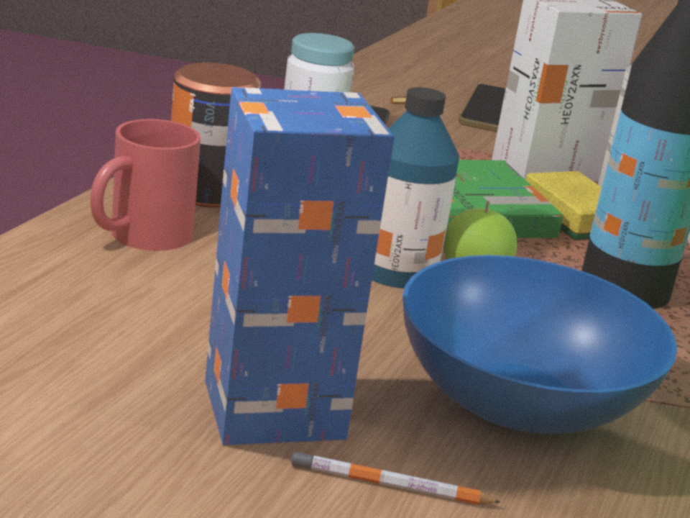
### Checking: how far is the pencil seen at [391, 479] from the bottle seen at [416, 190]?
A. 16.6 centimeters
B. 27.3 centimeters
B.

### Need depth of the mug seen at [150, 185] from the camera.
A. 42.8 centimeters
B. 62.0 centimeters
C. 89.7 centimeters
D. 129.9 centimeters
C.

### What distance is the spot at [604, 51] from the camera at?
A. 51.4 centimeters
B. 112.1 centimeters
B.

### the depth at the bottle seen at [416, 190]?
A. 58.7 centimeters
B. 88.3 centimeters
B.

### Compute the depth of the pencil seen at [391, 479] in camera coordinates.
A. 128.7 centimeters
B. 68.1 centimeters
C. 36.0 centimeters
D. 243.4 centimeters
B.

